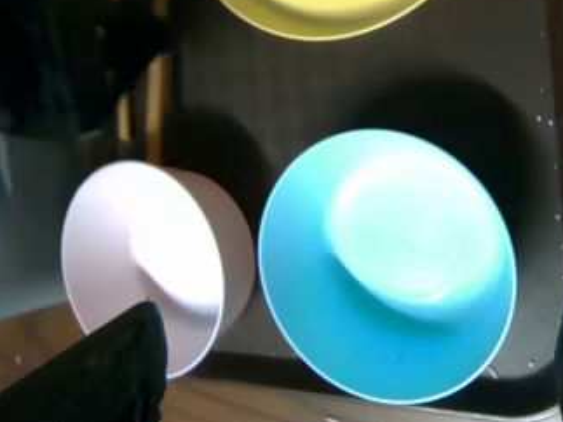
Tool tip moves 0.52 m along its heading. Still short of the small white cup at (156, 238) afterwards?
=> Nope
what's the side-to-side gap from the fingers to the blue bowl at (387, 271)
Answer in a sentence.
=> Relative to the jaws, the side-to-side position of the blue bowl at (387, 271) is 0.016 m right.
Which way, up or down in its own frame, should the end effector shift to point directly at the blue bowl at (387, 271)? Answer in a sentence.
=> For pointing at the blue bowl at (387, 271), the required vertical shift in the tool frame is down.
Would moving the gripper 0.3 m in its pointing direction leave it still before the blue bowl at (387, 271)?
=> Nope
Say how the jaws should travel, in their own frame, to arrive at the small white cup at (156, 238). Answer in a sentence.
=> Measured from the fingertips in the end effector's frame, the small white cup at (156, 238) lies 0.124 m left, 0.126 m down and 0.222 m forward.
